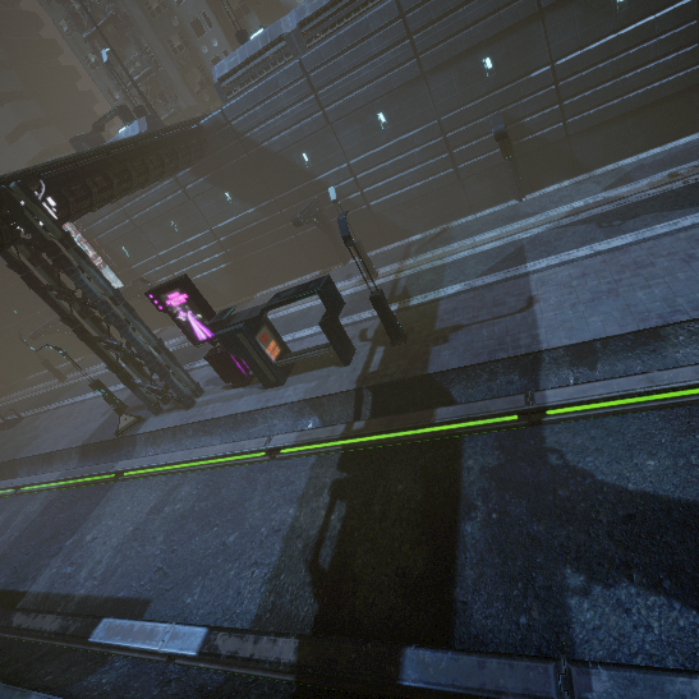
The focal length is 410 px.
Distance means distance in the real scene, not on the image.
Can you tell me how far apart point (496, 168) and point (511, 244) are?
21.8ft

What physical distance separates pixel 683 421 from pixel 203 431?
18.5 metres

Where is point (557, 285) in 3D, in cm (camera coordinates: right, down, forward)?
(790, -244, 1493)

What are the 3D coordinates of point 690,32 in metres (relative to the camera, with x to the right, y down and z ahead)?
(15.53, -14.41, 17.07)

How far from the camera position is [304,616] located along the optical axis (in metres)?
11.0

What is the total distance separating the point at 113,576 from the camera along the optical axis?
16.0 metres

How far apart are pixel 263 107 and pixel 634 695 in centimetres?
2840

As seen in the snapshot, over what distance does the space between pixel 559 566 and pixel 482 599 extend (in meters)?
1.83

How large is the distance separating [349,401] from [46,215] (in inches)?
583

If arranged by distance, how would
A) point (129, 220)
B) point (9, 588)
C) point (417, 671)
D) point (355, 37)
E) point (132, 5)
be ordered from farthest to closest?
point (132, 5) → point (129, 220) → point (355, 37) → point (9, 588) → point (417, 671)

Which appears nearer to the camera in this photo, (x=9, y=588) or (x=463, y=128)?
(x=9, y=588)

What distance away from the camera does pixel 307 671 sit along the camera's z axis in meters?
9.18

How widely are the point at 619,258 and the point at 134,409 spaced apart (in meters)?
26.2

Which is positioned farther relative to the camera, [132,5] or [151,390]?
[132,5]

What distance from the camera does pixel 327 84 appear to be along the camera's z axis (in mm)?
22689

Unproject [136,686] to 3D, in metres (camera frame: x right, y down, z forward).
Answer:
(-5.54, 8.79, 11.49)

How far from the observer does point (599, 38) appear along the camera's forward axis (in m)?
18.4

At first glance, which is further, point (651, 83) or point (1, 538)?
point (1, 538)

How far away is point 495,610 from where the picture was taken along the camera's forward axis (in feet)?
29.2

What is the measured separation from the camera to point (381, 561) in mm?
11102

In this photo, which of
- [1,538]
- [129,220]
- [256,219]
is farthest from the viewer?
[129,220]

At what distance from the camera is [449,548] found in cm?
1044

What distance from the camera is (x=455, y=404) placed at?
13.2m
